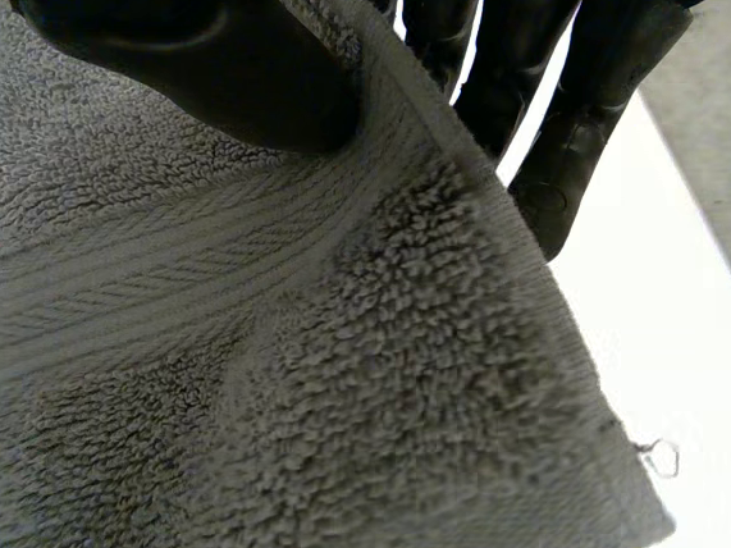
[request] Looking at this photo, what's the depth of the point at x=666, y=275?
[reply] 45.9cm
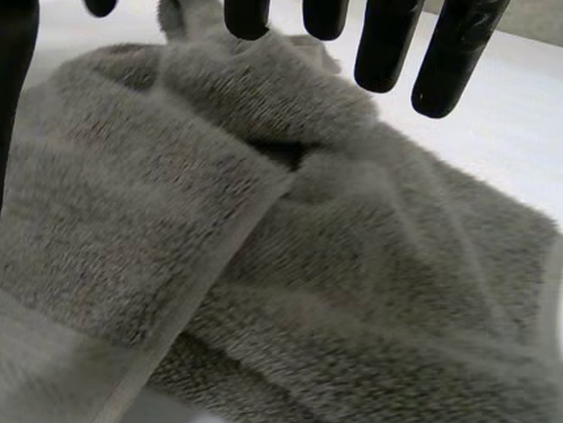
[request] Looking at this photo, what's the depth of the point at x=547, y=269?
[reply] 22.2cm
